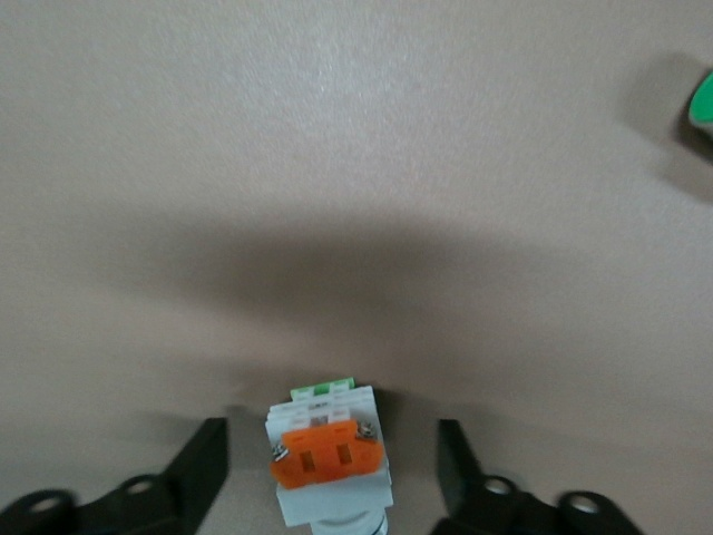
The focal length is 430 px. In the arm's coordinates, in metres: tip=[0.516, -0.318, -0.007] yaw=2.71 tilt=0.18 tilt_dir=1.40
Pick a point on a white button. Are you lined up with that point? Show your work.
White button: pixel (328, 461)
Going straight down, the gripper lands at: (332, 435)
Error right in the image ≈ -0.001 m
Error up in the image ≈ 0.005 m, after correcting for the viewing angle (in raw pixels, the point is below the landing spot)
Image right, in the arm's axes = (cos(yaw), sin(yaw)) = (cos(2.71), sin(2.71)) = (-0.908, 0.418)
Image up, in the arm's axes = (-sin(yaw), cos(yaw)) = (-0.418, -0.908)
Move = error right × image right + error up × image up = -0.001 × (-0.908, 0.418) + 0.005 × (-0.418, -0.908) = (-0.001, -0.005) m
New position = tip + move = (0.516, -0.318) + (-0.001, -0.005) = (0.515, -0.323) m
Distance to move = √((-0.001)² + (-0.005)²) = 0.005 m
Lined up (within 0.02 m)? 0.005 < 0.02, so yes
